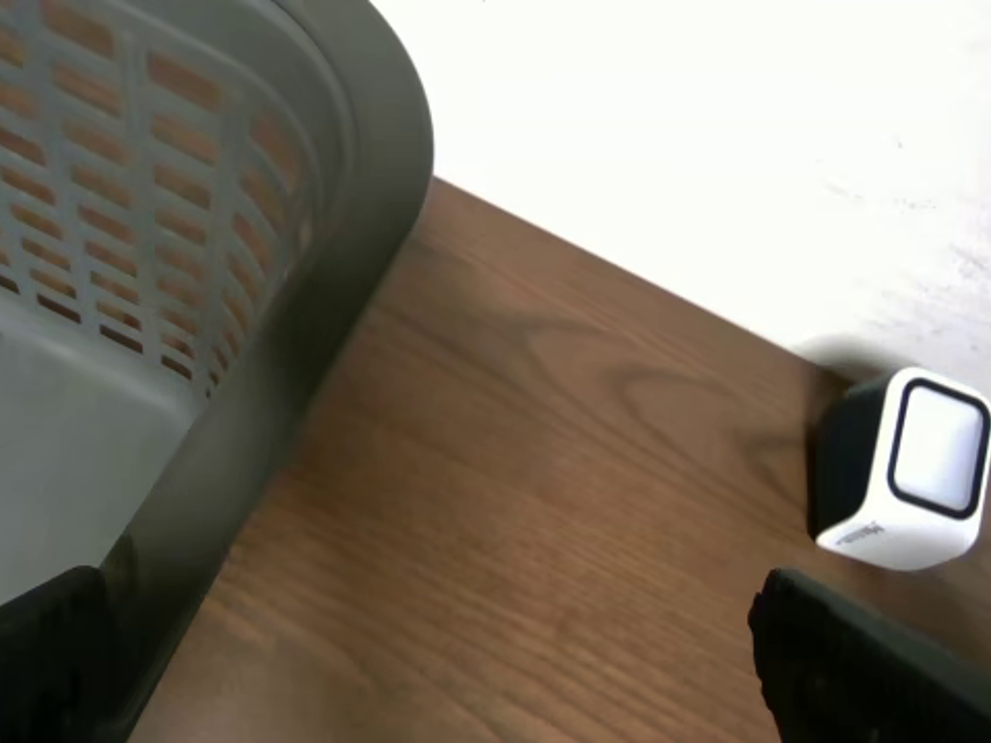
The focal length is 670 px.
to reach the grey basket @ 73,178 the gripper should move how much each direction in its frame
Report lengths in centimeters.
left by 13.5, up by 2.7, forward by 19.1
